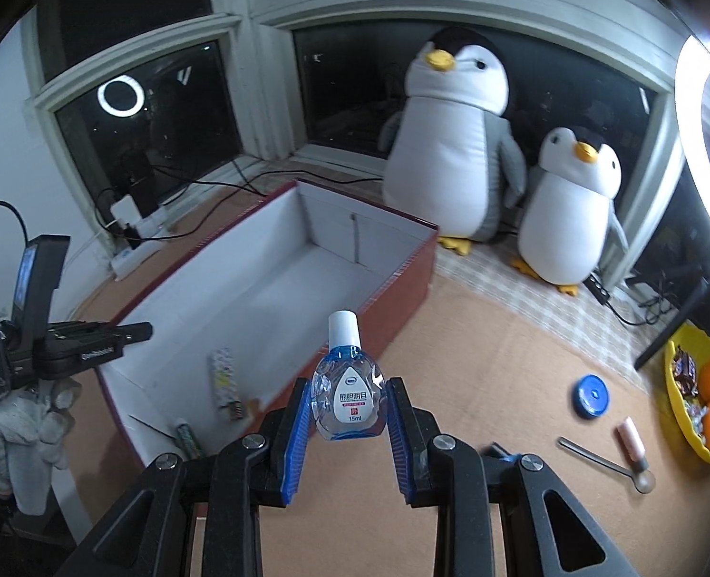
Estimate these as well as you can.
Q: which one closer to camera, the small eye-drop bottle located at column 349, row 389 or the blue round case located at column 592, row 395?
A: The small eye-drop bottle.
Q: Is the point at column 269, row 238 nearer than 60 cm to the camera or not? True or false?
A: True.
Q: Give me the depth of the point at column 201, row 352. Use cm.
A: 29.4 cm.
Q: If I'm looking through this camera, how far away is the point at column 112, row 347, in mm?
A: 169 mm.
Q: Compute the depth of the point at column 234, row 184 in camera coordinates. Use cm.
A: 56.2 cm.
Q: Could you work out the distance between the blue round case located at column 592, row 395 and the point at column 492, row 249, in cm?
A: 24.4 cm.
